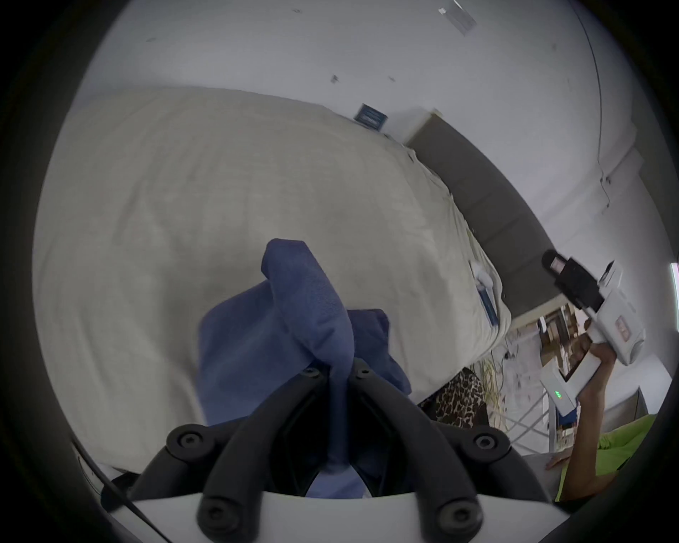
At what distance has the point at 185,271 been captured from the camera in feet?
0.690

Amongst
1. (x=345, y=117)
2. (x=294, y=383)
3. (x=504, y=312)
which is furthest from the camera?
(x=345, y=117)

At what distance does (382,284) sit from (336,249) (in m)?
0.109

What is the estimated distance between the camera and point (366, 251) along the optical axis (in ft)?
1.292

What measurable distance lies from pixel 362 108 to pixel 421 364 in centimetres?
122.3

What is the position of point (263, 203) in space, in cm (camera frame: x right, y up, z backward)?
(-13.3, 11.8, -32.3)

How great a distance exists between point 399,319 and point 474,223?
25.92 inches

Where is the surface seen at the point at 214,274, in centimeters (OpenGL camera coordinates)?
(-16.3, -0.4, -23.1)

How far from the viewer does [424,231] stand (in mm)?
550

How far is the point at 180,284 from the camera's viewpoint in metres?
0.200

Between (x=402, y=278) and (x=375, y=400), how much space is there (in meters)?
0.361

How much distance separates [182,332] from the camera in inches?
7.00

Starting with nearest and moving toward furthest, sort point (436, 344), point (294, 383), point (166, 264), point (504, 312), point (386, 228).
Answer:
1. point (294, 383)
2. point (166, 264)
3. point (436, 344)
4. point (386, 228)
5. point (504, 312)

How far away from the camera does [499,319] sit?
549 millimetres

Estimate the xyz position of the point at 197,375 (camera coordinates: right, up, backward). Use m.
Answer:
(-0.156, -0.114, -0.166)

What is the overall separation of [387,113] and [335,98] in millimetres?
332

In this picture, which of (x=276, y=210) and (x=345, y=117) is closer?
(x=276, y=210)

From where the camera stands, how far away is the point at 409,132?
1069 mm

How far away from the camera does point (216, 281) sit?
229mm

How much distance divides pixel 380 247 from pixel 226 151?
15.70 inches

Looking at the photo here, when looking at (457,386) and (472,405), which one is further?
(457,386)

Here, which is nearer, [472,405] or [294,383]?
[294,383]

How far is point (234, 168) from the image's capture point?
0.328 m
